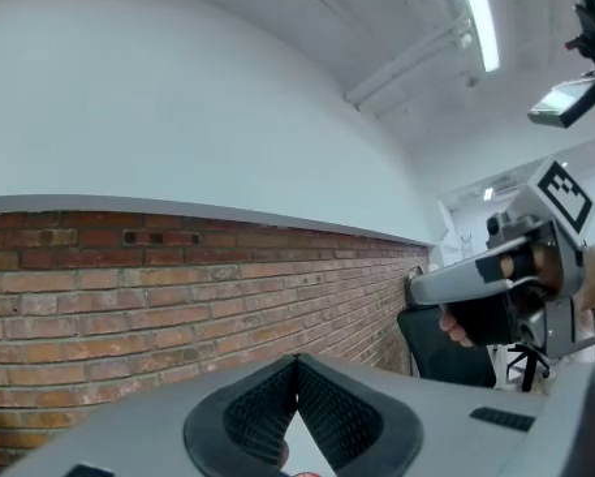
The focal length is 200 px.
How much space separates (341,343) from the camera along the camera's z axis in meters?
0.84

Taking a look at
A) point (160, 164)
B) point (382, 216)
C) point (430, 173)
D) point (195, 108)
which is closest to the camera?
point (160, 164)

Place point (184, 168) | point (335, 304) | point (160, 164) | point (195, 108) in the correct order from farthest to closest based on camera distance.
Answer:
point (335, 304), point (195, 108), point (184, 168), point (160, 164)

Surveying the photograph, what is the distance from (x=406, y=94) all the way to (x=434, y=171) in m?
1.31

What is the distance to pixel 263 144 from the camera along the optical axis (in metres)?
0.71

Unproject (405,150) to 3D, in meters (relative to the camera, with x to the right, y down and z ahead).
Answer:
(1.856, -1.561, 3.064)

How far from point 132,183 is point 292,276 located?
61.8 cm

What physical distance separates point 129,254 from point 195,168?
296 mm

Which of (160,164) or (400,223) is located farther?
(400,223)

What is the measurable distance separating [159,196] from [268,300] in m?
0.48

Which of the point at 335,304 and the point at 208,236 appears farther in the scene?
the point at 335,304

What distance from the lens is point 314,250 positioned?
0.92 meters

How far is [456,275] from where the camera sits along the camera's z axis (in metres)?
0.12

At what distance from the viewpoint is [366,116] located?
78.89 inches

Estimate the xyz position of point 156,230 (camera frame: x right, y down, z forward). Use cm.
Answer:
(-40.7, -3.3, 49.8)

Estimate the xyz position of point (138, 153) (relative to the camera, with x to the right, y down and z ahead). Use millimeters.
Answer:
(-392, -225, 397)

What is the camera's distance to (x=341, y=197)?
976 mm

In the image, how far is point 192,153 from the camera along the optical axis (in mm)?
500

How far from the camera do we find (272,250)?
755 mm

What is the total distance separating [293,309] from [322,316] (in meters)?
0.17

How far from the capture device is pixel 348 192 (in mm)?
1046

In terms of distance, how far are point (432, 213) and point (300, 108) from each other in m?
2.68

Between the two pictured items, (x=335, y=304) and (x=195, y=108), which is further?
(x=335, y=304)
